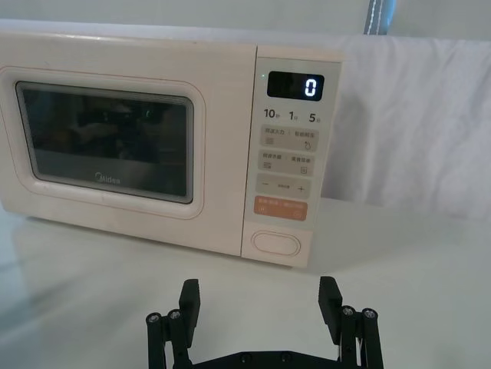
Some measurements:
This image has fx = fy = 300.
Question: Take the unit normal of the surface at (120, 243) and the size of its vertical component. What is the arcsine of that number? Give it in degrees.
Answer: 90°

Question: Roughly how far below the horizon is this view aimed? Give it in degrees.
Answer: 23°

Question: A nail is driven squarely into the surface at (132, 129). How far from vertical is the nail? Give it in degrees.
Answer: 88°

